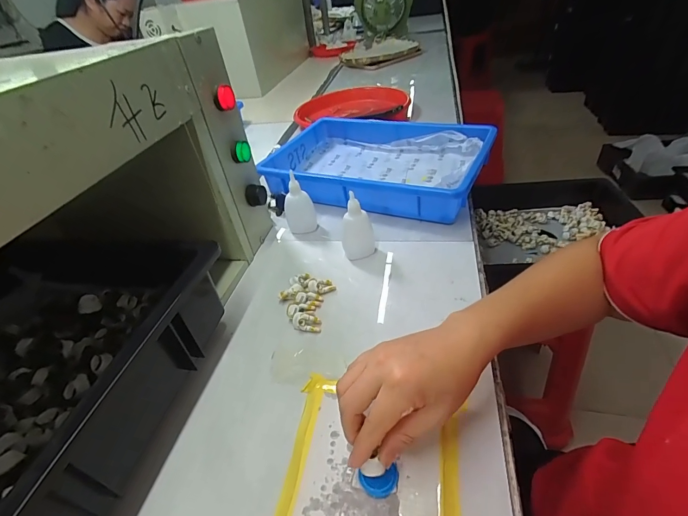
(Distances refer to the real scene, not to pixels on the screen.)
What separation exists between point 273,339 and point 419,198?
0.903 ft

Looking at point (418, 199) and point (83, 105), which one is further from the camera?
point (418, 199)

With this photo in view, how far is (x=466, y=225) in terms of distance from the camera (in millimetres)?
515

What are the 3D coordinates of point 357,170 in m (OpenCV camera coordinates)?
(0.027, -0.167, 0.682)

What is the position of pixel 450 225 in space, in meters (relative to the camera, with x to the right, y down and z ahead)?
(0.154, -0.047, 0.518)

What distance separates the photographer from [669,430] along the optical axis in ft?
0.833

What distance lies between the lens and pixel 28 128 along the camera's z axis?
229mm

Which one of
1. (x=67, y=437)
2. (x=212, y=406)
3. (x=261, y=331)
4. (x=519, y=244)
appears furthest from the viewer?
(x=519, y=244)

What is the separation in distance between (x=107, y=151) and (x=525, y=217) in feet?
2.822

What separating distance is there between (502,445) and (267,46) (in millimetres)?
1569

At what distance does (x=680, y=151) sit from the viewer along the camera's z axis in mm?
1622

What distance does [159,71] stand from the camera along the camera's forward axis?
33.2 centimetres

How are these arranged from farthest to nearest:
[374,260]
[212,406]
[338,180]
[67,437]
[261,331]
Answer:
[338,180] > [374,260] > [261,331] > [212,406] > [67,437]

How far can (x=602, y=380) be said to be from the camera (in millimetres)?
985

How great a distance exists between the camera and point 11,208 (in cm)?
21.9

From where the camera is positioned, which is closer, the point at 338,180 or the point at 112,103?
the point at 112,103

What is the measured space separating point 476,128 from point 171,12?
3.303ft

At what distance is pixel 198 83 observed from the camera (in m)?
0.391

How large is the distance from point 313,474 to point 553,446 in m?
0.883

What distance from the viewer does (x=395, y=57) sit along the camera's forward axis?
1.249m

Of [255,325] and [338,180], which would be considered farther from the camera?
[338,180]

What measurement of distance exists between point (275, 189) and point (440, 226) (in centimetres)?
30.5

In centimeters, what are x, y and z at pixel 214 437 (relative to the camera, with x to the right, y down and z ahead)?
(-11.5, 16.0, 31.7)
